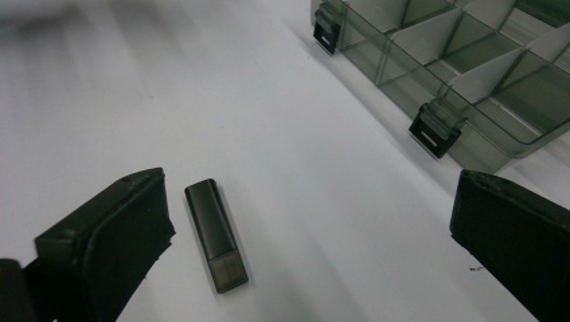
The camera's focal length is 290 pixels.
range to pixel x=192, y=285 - 14.8 centimetres.
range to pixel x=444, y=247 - 15.4 centimetres.
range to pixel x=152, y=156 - 19.2 centimetres.
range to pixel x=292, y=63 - 23.6 centimetres.
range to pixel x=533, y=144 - 13.7 centimetres.
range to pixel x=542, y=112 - 18.2 centimetres.
